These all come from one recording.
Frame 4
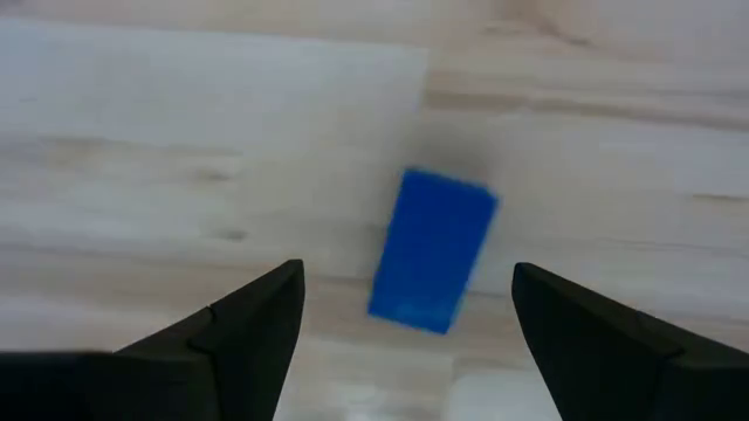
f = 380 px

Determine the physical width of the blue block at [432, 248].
Roughly 3.6 centimetres
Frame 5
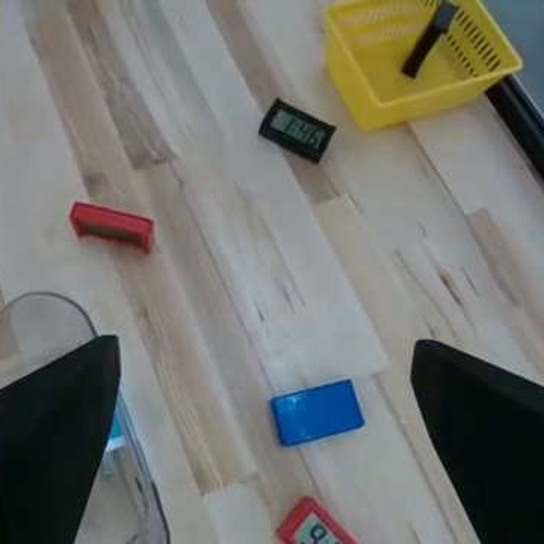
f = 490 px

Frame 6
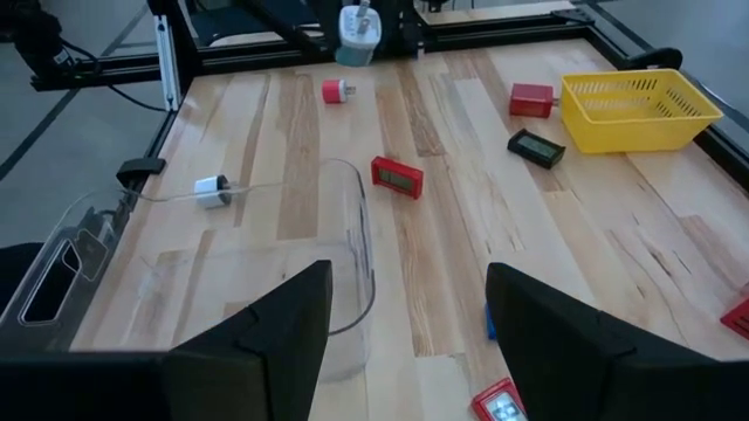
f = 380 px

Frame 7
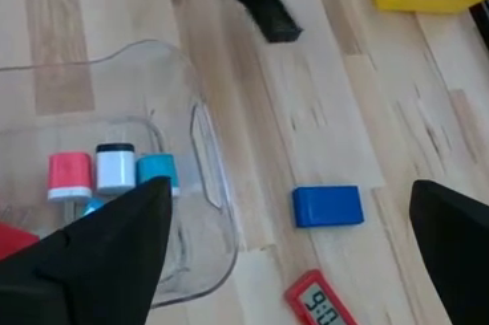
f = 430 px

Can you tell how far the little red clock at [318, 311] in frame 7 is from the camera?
Roughly 35.6 centimetres
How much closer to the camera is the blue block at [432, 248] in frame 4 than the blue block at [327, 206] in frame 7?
24.2 centimetres
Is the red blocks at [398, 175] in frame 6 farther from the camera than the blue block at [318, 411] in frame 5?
Yep
